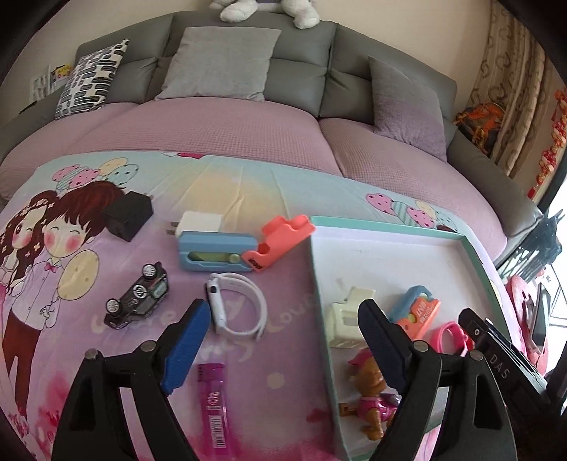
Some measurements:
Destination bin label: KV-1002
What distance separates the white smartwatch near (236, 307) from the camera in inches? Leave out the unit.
7.1
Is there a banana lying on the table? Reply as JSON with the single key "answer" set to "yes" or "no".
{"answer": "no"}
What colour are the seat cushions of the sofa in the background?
Pink
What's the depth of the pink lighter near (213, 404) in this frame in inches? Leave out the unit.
4.6
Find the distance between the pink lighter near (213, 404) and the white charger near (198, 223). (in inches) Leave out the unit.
6.3
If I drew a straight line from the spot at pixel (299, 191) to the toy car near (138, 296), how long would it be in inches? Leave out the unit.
9.5
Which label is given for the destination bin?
The destination bin is labelled KV-1002.
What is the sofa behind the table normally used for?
Sitting on
